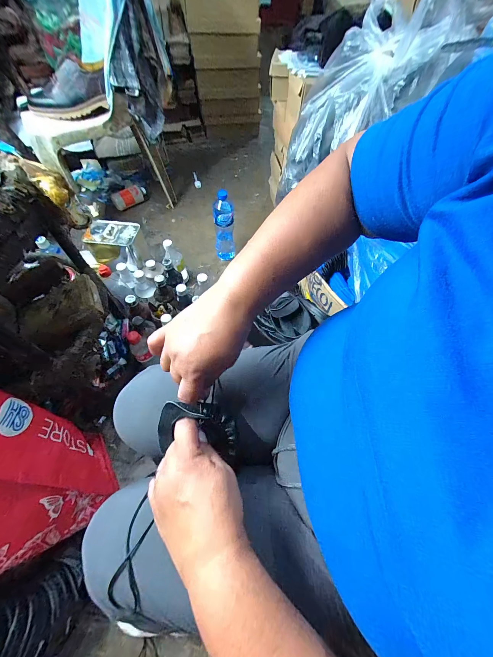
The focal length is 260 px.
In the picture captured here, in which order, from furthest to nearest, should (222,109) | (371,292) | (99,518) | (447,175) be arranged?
(222,109), (99,518), (371,292), (447,175)

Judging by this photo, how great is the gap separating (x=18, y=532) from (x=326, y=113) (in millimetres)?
1007

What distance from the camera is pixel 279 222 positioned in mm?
269

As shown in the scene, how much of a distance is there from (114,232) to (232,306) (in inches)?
28.93

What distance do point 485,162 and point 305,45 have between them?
3.182 feet

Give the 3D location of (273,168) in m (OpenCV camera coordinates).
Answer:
(0.122, -0.728, 1.162)

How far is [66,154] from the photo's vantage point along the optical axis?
124.4 centimetres

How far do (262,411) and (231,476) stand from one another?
0.101 m

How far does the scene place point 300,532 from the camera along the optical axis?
263 millimetres

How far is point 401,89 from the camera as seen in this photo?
51.0 centimetres

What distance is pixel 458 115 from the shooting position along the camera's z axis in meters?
0.164

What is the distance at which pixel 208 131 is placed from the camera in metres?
1.518

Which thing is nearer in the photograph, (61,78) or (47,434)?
(47,434)

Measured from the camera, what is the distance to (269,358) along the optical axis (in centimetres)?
36.1

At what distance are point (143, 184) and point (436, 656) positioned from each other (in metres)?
1.638

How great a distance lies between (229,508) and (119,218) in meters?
1.273

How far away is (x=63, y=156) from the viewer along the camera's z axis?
1.243 metres

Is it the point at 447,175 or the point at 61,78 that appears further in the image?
the point at 61,78

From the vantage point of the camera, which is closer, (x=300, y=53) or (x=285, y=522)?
(x=285, y=522)

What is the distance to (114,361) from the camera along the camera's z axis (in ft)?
2.453

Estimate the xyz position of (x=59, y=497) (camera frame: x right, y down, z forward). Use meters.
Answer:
(-0.351, 0.318, 0.480)

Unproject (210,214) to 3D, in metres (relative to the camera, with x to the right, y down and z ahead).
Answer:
(-0.165, -0.515, 1.156)

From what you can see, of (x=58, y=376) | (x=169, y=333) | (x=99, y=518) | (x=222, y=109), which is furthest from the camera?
(x=222, y=109)
